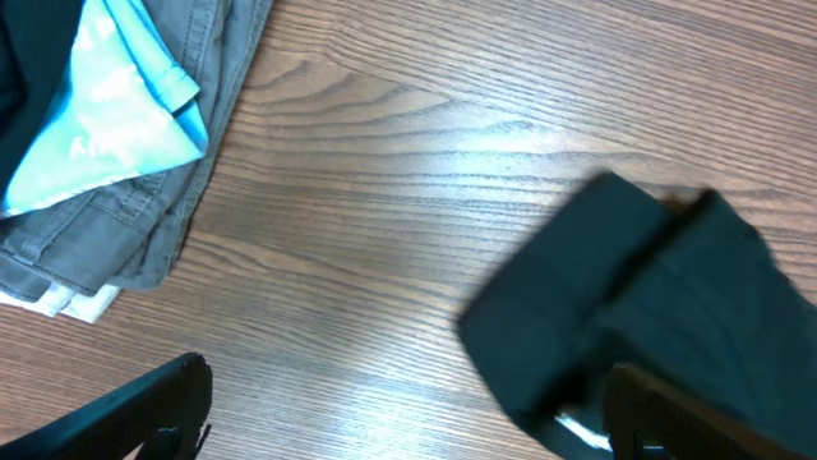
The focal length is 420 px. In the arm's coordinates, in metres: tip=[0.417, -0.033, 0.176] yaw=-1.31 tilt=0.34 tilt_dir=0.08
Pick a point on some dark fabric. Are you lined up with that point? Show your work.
Dark fabric: pixel (38, 21)
Going straight down, the gripper lands at: (391, 248)
Gap right in the picture ≈ -0.142 m
Gap up in the picture ≈ 0.106 m
Picture right, in the arm's axes = (cos(yaw), sin(yaw)) = (cos(-1.31), sin(-1.31)) = (0.258, -0.966)
Picture up, in the arm's axes = (-sin(yaw), cos(yaw)) = (0.966, 0.258)
Move = gap right * picture right + gap up * picture up = -0.142 * (0.258, -0.966) + 0.106 * (0.966, 0.258) = (0.066, 0.165) m
Target = tip + move = (0.417, -0.033) + (0.066, 0.165) = (0.483, 0.132) m
Length of the move = sqrt(0.066^2 + 0.165^2) = 0.178 m
Lined up (within 0.02 m)? 0.178 >= 0.02, so no
